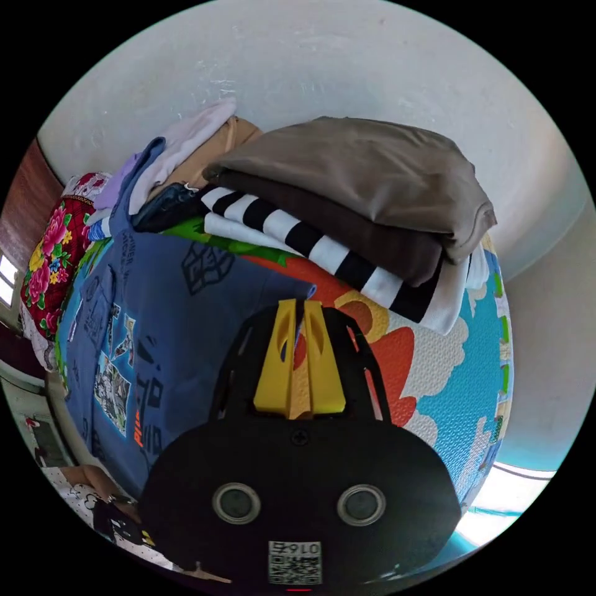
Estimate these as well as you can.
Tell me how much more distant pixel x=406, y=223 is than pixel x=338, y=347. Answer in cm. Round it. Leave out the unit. 4
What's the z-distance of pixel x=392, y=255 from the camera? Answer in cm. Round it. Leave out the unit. 13
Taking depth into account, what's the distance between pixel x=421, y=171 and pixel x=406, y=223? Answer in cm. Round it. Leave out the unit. 9
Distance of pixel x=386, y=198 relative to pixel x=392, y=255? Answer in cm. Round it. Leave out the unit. 5
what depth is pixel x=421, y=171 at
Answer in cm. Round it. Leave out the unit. 13
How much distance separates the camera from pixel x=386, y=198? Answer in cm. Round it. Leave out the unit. 13
